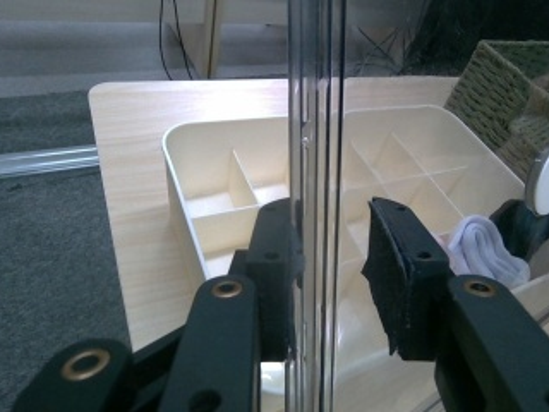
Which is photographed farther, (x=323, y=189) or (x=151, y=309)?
(x=151, y=309)

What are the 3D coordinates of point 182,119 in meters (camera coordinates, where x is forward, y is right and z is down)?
(0.403, -0.097, -0.092)

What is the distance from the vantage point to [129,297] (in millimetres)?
264

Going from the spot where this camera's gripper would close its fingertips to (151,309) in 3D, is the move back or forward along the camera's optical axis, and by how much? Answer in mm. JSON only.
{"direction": "forward", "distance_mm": 149}

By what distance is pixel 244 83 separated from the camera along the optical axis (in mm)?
476

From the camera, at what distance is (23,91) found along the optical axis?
1.34 metres

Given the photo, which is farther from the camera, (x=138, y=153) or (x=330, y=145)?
(x=138, y=153)

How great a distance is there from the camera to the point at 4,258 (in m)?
0.93

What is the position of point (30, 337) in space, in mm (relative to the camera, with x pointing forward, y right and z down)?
(831, -526, 283)

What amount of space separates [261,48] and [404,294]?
75.72 inches

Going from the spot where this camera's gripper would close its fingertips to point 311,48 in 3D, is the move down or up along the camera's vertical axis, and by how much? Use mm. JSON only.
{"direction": "up", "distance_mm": 36}

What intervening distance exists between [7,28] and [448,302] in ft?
6.52

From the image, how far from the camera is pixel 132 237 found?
296 millimetres

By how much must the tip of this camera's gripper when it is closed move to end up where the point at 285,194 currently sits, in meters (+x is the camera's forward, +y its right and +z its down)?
(0.239, -0.006, -0.018)

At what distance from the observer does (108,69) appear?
1.52m

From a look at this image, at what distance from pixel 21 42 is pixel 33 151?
681 millimetres

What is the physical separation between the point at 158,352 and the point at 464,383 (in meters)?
0.05

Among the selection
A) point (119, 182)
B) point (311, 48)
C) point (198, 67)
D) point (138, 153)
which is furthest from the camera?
point (198, 67)

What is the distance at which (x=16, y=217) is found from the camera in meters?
1.01

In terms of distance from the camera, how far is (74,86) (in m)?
1.42

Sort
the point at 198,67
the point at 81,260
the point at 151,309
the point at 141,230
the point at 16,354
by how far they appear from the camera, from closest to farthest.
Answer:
the point at 151,309 → the point at 141,230 → the point at 16,354 → the point at 81,260 → the point at 198,67

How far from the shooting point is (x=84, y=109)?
1.33 metres

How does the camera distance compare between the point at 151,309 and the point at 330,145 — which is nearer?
the point at 330,145

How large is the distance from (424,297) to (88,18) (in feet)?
4.99

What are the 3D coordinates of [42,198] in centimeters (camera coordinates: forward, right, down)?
(105.8, -63.7, -2.1)

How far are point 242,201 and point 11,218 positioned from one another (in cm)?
95.4

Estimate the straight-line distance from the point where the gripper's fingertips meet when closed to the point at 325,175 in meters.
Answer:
0.04
